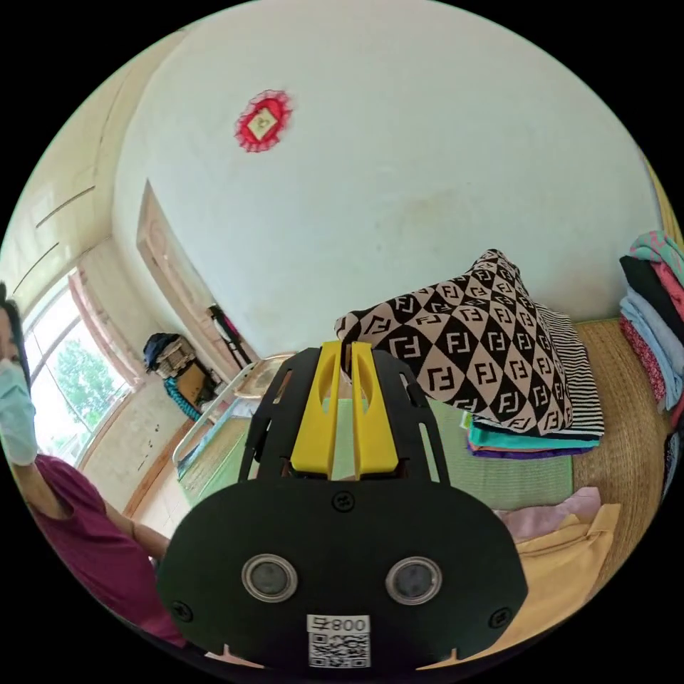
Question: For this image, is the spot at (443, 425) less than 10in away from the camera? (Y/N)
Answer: N

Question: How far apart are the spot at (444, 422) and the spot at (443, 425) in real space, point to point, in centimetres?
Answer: 1.1cm

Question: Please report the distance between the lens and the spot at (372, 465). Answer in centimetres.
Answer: 6.1cm

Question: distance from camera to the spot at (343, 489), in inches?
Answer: 1.9in

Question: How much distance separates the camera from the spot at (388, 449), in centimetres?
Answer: 6.5cm

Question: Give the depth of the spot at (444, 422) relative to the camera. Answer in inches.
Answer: 21.9in

